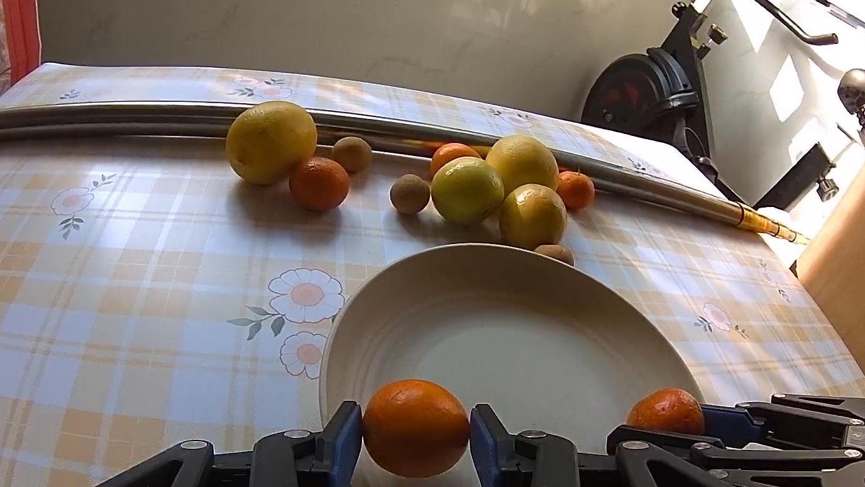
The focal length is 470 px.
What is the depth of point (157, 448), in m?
0.163
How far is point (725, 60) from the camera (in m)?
1.098
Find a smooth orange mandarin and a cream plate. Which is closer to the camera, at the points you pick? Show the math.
Smooth orange mandarin: pixel (415, 428), depth: about 14.0 cm
Cream plate: pixel (515, 341), depth: about 24.8 cm
Depths: 14.0 < 24.8
Closer to the camera: smooth orange mandarin
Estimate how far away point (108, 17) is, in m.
1.027
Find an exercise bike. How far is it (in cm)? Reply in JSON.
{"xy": [672, 90], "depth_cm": 104.0}
